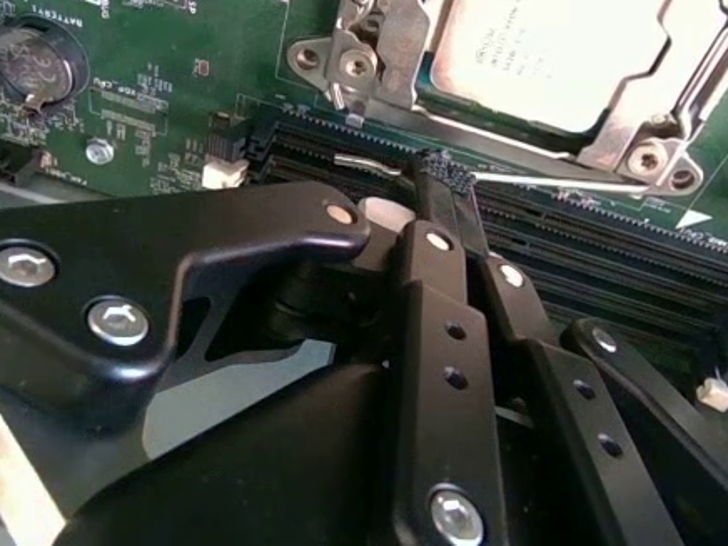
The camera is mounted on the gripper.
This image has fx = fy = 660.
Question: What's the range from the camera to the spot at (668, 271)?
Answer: About 17.3 centimeters from the camera.

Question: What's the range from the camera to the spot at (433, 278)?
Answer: About 10.7 centimeters from the camera.

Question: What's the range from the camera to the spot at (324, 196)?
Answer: About 11.6 centimeters from the camera.

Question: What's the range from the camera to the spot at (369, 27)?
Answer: About 14.2 centimeters from the camera.

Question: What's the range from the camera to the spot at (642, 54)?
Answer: About 13.0 centimeters from the camera.

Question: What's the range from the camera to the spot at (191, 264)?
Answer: About 8.7 centimeters from the camera.

